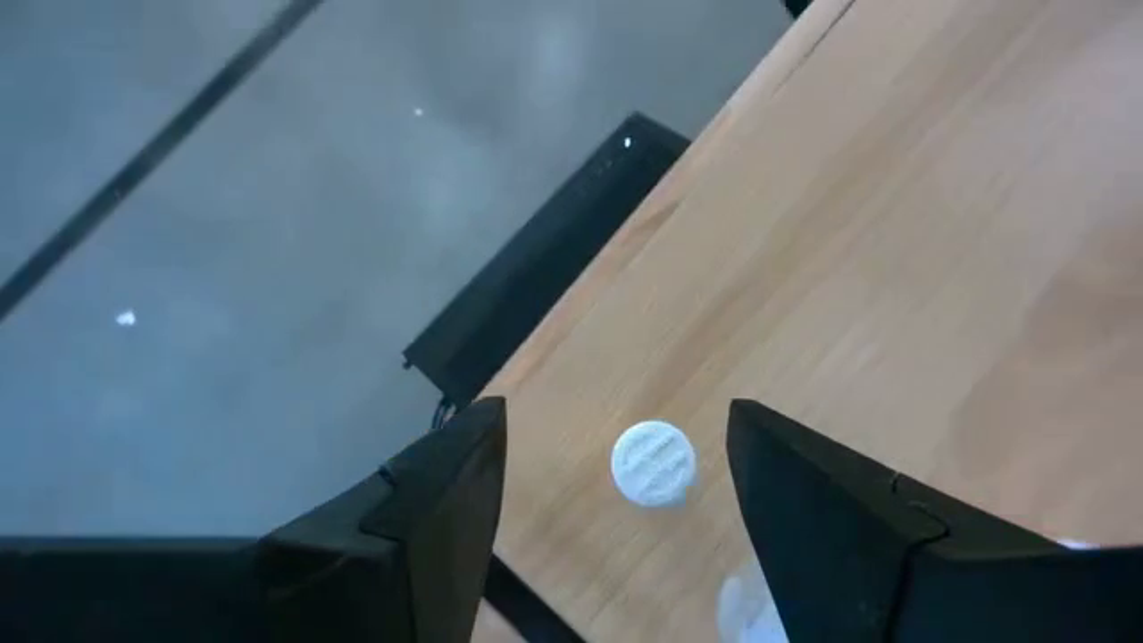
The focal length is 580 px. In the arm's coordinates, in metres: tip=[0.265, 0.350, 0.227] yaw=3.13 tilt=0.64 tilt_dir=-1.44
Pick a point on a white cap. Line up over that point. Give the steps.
White cap: at (652, 454)
Going straight down, the gripper lands at: (630, 436)
Error right in the image: about 0.005 m
Error up in the image: about -0.004 m
Image right, in the arm's axes = (cos(yaw), sin(yaw)) = (cos(3.13), sin(3.13)) = (-1.000, 0.012)
Image up, in the arm's axes = (-sin(yaw), cos(yaw)) = (-0.012, -1.000)
Move = error right * image right + error up * image up = 0.005 * (-1.000, 0.012) + (-0.004) * (-0.012, -1.000) = (-0.005, 0.004) m
Target = tip + move = (0.265, 0.350) + (-0.005, 0.004) = (0.260, 0.354) m
Distance to move = sqrt((-0.005)^2 + 0.004^2) = 0.006 m
Lined up to begin with (within 0.02 m)? 0.006 < 0.02, so yes
